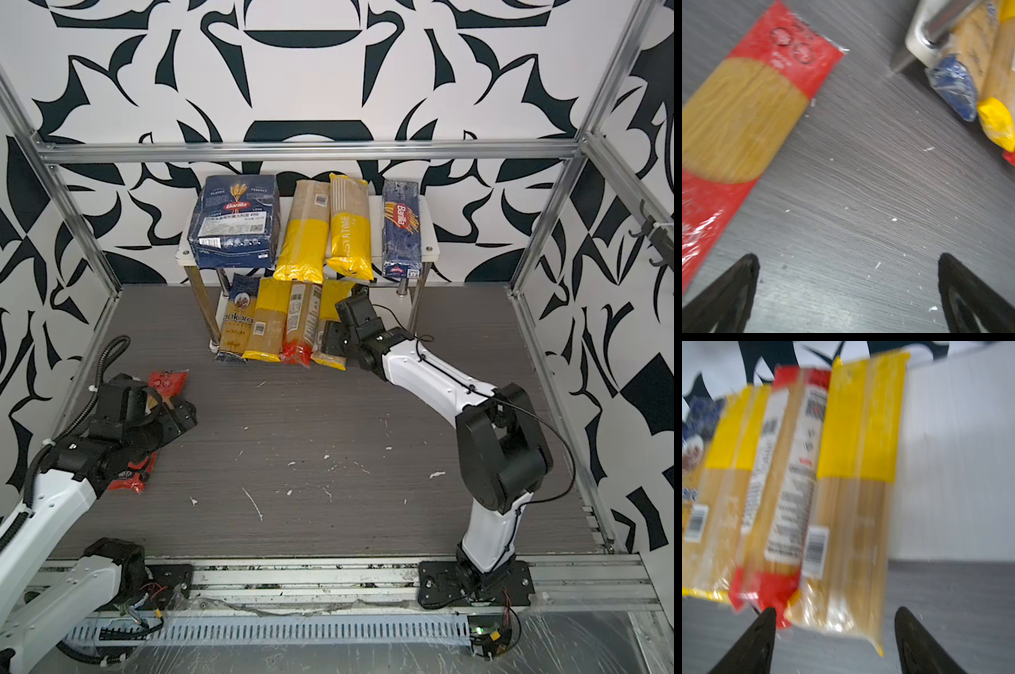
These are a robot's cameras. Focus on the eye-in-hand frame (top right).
1. How far is the loose red bag at (710, 161) displaced vertically from the end effector's aim, in the end effector frame? No need to be exact.
19 mm up
2. How far is the loose red bag at (710, 161) displaced sideways from the gripper fingers?
[A] 107 mm left [B] 107 mm right
[A] 107 mm left
3. Along the viewing direction, how far away is the loose red bag at (710, 161)?
[A] 262 mm [B] 87 mm [C] 151 mm
[C] 151 mm
